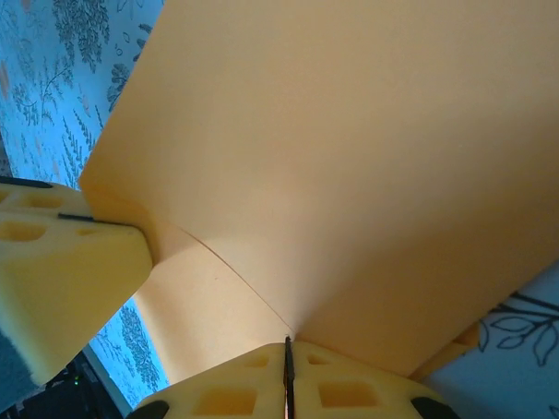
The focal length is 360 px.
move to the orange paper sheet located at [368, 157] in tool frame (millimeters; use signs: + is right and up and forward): (14, 55, -7)
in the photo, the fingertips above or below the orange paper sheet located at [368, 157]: below
